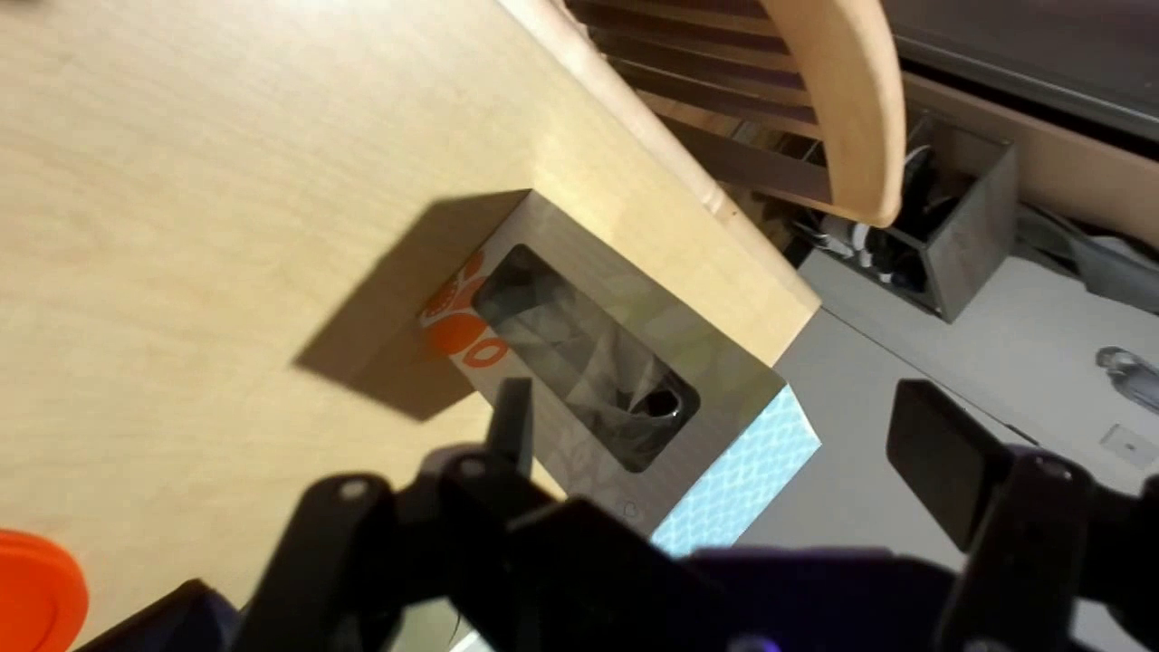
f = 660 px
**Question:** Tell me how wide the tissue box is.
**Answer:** 118 millimetres.

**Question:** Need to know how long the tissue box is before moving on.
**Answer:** 248 millimetres.

